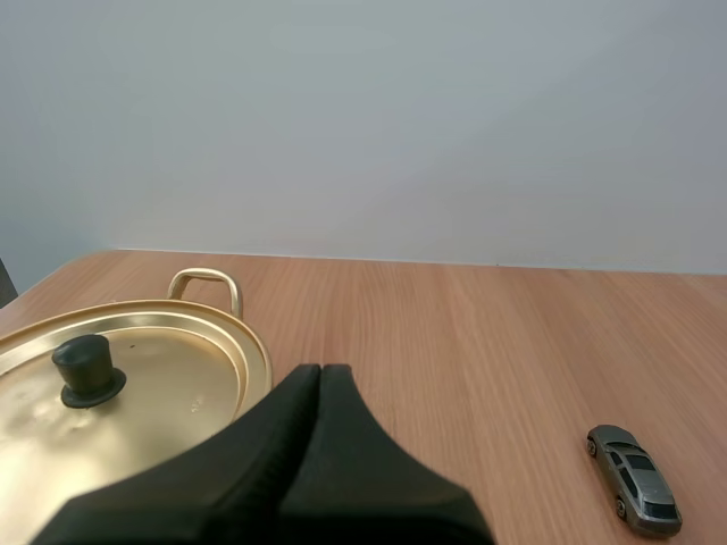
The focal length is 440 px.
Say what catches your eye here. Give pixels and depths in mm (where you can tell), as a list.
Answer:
- lid (126, 397)
- black knob (86, 368)
- gold handle (207, 287): 436 mm

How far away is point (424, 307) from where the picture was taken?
42.1 centimetres

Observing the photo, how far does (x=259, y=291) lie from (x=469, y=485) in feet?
0.876

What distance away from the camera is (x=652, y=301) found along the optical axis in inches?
17.41

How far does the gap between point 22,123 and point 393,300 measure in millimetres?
414

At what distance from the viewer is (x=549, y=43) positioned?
1.281ft

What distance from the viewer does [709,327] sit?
40.4 cm

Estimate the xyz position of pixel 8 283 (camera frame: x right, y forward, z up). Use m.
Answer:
(-0.459, 0.553, -0.015)

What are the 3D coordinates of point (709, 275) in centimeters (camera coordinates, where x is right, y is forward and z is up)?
(38.2, 49.5, -0.4)

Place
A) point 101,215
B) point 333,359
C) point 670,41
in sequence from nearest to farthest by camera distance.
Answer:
point 333,359 < point 670,41 < point 101,215

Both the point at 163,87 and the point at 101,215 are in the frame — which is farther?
the point at 101,215

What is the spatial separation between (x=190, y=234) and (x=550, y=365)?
1.296 ft

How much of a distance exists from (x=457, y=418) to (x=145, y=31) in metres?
0.424

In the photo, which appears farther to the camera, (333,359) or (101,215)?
(101,215)

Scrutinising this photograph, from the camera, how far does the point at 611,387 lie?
0.331 m

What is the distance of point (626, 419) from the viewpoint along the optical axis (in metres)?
0.304

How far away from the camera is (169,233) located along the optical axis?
49.8 centimetres

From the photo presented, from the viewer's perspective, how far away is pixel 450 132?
0.432 meters
